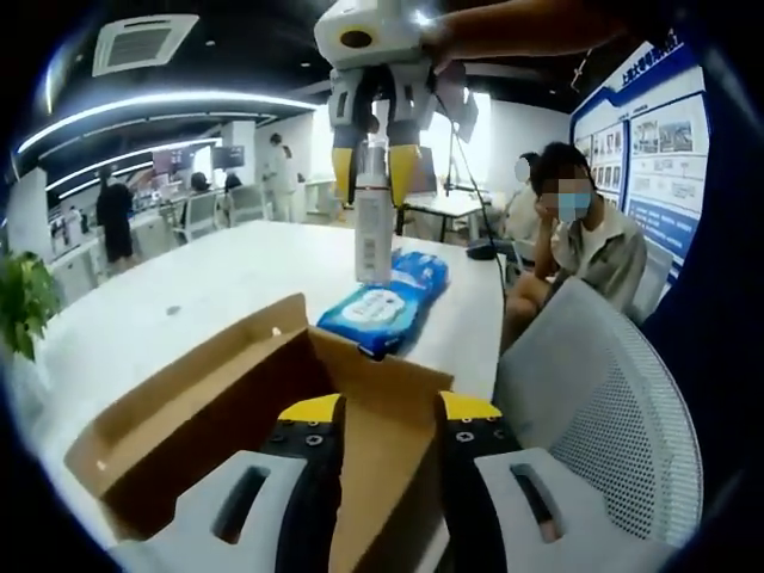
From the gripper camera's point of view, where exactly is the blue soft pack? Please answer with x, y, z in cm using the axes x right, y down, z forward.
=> (-1.7, 4.7, 35.9)
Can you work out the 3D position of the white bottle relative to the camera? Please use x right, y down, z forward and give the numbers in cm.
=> (-1.3, -5.8, 19.7)
